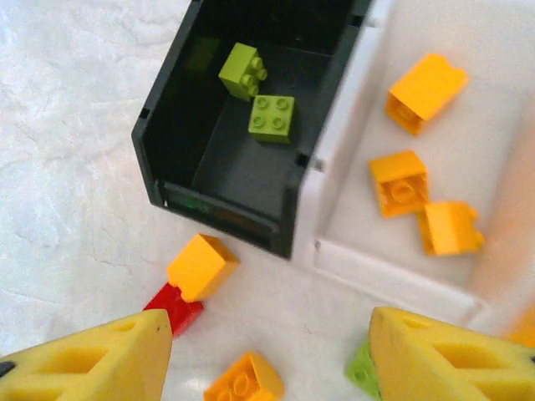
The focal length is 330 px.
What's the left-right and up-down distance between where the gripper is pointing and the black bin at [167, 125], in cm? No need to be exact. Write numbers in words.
left by seven centimetres, up by two centimetres
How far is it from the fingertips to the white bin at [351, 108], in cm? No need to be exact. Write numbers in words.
thirteen centimetres
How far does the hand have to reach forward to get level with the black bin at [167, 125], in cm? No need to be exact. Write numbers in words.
seventeen centimetres
